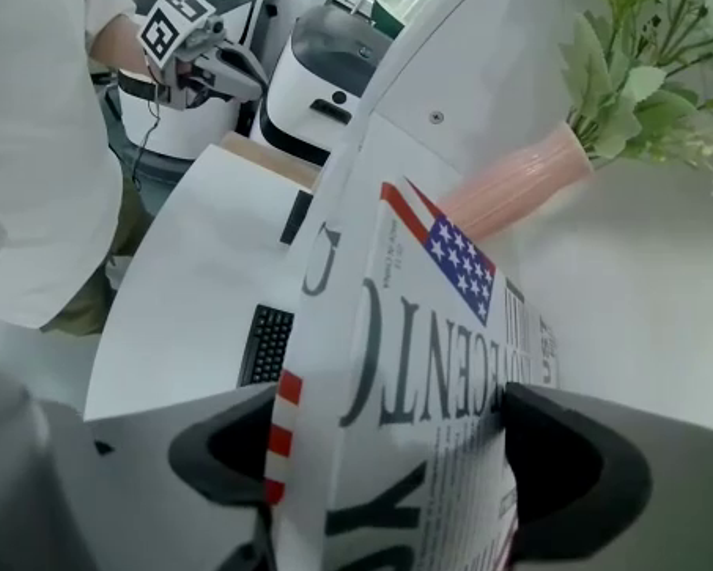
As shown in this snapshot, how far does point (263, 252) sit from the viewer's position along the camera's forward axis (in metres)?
0.653

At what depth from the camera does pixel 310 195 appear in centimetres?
62.9

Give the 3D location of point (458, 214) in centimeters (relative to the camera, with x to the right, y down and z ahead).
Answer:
(8.6, -6.1, 18.4)

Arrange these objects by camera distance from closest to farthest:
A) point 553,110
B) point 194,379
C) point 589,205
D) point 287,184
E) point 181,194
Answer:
1. point 553,110
2. point 589,205
3. point 194,379
4. point 181,194
5. point 287,184

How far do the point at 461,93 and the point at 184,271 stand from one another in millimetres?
686

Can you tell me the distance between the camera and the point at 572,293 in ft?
0.581

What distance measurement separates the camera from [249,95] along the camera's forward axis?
0.264 m

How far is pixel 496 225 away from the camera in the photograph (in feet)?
0.543

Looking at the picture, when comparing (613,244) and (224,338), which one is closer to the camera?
(613,244)

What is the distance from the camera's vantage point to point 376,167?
0.188 m

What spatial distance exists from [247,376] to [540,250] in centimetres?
63.4

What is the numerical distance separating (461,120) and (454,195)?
87 mm

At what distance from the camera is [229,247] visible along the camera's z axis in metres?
0.620

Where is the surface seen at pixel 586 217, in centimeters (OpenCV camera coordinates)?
(23.9, -7.0, 17.3)

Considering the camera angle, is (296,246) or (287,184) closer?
(296,246)

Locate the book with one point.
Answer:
(414, 390)

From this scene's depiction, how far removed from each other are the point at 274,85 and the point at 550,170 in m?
1.027

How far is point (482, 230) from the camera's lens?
0.572 ft
